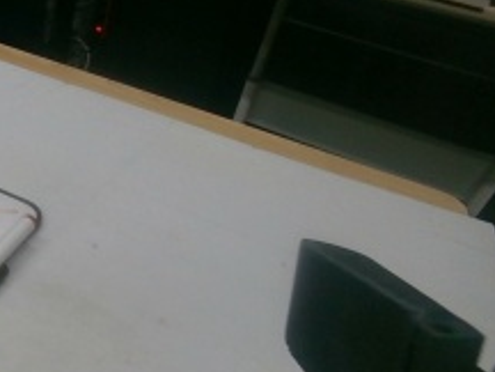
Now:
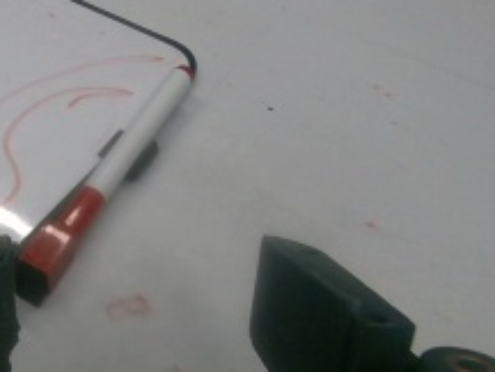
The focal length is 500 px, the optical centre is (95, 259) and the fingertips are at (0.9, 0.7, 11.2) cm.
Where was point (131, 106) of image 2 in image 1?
out of view
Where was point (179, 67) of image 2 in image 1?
[27, 216]
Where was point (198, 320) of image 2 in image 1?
out of view
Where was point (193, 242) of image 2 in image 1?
[33, 334]
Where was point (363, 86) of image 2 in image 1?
[161, 232]
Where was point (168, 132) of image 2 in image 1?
[17, 259]
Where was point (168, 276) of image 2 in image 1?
[12, 358]
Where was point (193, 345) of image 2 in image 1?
out of view
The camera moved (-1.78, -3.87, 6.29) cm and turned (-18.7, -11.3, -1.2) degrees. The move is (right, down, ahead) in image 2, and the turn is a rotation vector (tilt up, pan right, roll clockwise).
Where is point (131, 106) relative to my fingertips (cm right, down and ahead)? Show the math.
Same point in image 1: out of view, so can't triangulate
Depth: about 21.6 cm
Right of the camera = (x - centre x) * depth / focal length = (131 - 95) * 21.6 / 500 = 1.6 cm
Down from the camera = (y - centre y) * depth / focal length = (106 - 259) * 21.6 / 500 = -6.6 cm
From the fingertips = (right, down, depth) - fingertips = (1.6, -6.6, 21.6) - (0.9, 0.7, 11.2) = (0.7, -7.3, 10.4) cm
Between the fingers? no
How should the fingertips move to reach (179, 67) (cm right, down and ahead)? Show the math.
Same point in image 1: (27, 216)
Lens distortion: small
Corrected for the turn = (27, 216) rotated by (18.7, 11.3, 1.2) degrees = (128, 40)
Shift in x = 128 - 179 = -51 px
Pixels from centre = 128 - 95 = 33 px
Depth = (focal length * move right - pixels from centre * move ahead) / shift = (500 * (-1.78) - 33 * 6.29) / (-51) = (-890 - 207.57) / (-51) = -1097.57 / (-51) = 21.5 cm
Right of the camera = (x - centre x) * depth / focal length = (179 - 95) * 21.5 / 500 = 3.6 cm
Down from the camera = (y - centre y) * depth / focal length = (67 - 259) * 21.5 / 500 = -8.3 cm
From the fingertips = (right, down, depth) - fingertips = (3.6, -8.3, 21.5) - (0.9, 0.7, 11.2) = (2.7, -9.0, 10.3) cm
Between the fingers? no
